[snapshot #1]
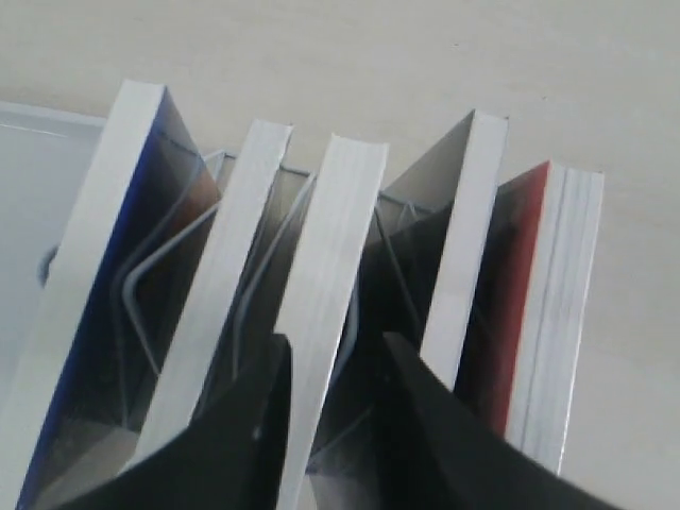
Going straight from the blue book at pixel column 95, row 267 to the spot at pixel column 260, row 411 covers 8.1 cm.
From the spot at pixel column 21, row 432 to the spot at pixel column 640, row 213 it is 38.2 cm.
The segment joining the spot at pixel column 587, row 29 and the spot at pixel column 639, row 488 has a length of 32.1 cm.
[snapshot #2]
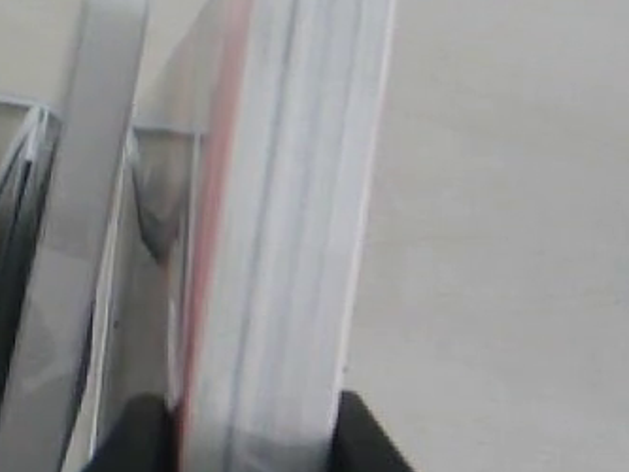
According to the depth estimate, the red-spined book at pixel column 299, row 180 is 9.6 cm from the camera.
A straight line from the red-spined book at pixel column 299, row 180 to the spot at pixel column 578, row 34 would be 35.5 cm long.
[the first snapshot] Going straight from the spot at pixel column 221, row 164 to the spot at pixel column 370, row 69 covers 12.7 cm.
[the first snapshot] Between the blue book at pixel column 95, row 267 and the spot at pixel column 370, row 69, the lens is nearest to the blue book at pixel column 95, row 267.
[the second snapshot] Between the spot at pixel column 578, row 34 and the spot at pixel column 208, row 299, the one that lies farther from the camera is the spot at pixel column 578, row 34.
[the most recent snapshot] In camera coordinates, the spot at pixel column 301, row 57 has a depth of 9.7 cm.
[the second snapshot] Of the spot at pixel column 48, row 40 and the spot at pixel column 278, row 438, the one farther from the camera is the spot at pixel column 48, row 40.
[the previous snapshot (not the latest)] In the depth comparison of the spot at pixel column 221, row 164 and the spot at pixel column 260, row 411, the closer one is the spot at pixel column 260, row 411.
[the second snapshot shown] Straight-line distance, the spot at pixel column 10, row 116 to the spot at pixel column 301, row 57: 28.9 cm.
